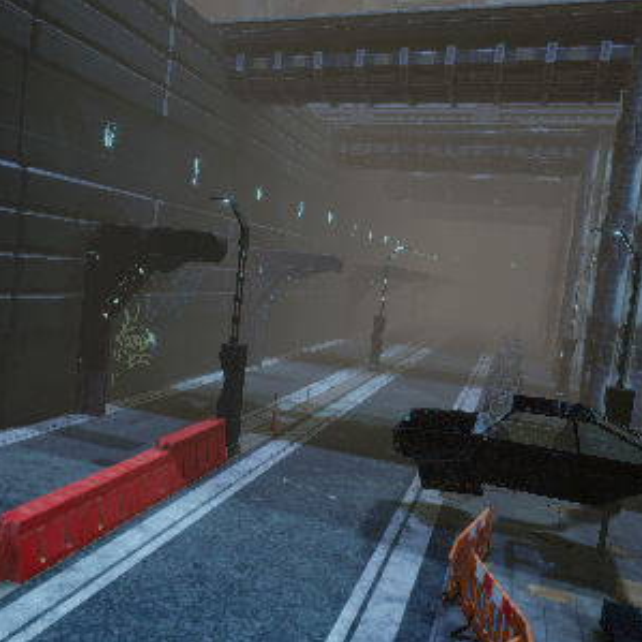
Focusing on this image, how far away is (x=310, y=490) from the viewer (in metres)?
13.6

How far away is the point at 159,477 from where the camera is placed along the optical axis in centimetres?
1167

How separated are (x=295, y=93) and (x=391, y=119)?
13599mm

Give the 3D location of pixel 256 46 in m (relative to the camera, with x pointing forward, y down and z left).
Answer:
(22.62, -9.07, 2.30)

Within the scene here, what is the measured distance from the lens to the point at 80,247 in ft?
53.7

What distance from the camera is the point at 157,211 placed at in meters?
20.0

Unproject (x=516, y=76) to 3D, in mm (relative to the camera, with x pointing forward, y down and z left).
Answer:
(21180, -7083, -5366)

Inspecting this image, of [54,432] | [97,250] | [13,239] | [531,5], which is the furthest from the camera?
[531,5]

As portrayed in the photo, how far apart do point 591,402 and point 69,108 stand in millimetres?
16104

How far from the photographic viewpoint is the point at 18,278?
14319mm

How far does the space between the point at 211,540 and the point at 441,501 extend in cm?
545

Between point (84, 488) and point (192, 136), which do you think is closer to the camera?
point (84, 488)

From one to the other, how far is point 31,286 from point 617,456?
11835 millimetres

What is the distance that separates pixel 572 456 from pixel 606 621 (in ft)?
8.83

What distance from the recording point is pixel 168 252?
16.0m

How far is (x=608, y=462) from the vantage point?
11.3 metres

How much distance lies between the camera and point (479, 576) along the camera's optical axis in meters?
8.68

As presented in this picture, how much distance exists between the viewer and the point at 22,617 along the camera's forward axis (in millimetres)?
7416

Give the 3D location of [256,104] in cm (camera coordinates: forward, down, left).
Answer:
(2535, -802, 258)

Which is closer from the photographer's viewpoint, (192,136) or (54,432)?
(54,432)

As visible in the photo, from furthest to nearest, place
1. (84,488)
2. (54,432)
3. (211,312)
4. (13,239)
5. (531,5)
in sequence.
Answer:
1. (211,312)
2. (531,5)
3. (54,432)
4. (13,239)
5. (84,488)

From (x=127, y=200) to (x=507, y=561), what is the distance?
41.9 feet

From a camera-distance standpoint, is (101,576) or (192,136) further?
(192,136)
